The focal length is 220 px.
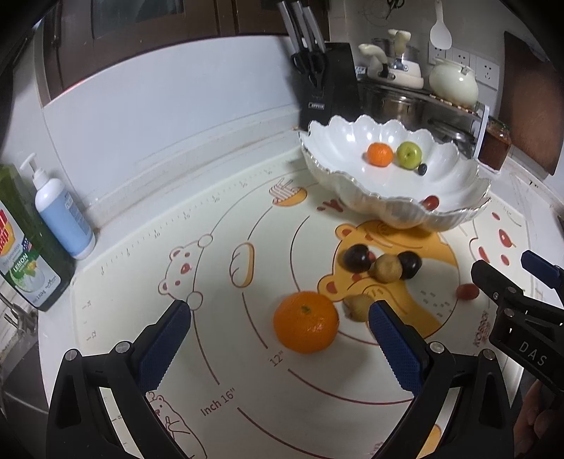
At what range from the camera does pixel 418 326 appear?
150 mm

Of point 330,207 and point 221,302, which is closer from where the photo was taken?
point 221,302

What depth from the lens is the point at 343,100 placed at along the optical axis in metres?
0.41

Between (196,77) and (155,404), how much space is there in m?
0.46

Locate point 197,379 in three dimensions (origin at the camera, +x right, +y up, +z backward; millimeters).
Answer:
(-65, -111, -138)

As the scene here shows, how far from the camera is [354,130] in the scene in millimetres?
337

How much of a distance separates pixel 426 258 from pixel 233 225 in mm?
228

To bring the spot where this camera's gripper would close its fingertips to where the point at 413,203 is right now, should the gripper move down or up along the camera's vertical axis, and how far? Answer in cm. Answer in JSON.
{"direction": "up", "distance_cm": 6.5}

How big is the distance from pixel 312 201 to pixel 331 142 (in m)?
0.13

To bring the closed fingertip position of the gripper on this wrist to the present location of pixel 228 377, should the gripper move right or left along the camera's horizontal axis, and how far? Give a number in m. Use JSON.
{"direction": "left", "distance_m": 0.039}

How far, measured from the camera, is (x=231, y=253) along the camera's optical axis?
22.8cm

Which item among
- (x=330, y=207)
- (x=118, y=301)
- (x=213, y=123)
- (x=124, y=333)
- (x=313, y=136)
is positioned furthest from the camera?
(x=213, y=123)

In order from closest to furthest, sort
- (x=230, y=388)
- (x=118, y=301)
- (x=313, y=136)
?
(x=230, y=388) → (x=118, y=301) → (x=313, y=136)

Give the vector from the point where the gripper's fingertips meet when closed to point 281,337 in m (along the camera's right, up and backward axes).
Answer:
(0.002, -0.032, -0.008)

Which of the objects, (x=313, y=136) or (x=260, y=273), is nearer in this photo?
(x=260, y=273)

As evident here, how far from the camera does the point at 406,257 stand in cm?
17.8

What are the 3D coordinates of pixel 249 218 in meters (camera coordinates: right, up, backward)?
(-0.037, 0.026, -0.264)

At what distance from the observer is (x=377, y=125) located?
1.104 feet

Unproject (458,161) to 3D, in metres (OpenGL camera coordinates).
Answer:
(0.297, 0.129, -0.251)

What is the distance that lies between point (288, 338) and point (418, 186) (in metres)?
0.29

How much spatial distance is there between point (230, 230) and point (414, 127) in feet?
1.96

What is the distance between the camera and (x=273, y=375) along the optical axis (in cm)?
14.0

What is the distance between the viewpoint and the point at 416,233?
224 millimetres

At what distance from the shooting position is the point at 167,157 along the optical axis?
333 mm

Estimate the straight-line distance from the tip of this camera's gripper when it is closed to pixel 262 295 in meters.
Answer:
0.06

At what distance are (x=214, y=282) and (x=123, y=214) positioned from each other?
9.82 inches

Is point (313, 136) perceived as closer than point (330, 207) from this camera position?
No
